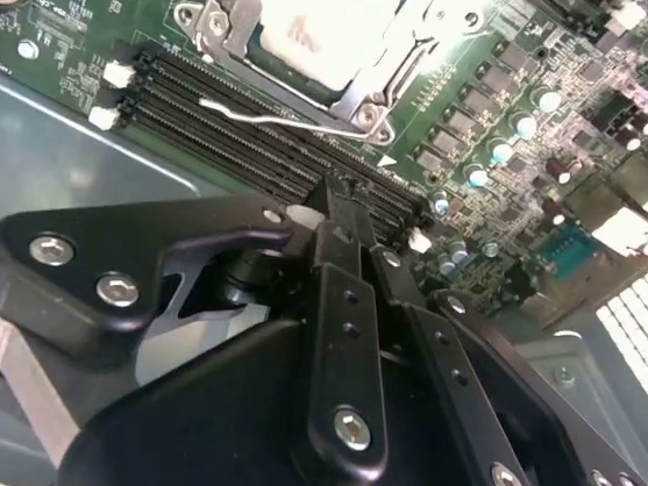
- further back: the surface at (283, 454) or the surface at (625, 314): the surface at (625, 314)
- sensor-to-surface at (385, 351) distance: 3.8 inches
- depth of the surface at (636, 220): 7.5 inches
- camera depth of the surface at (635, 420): 6.8 inches
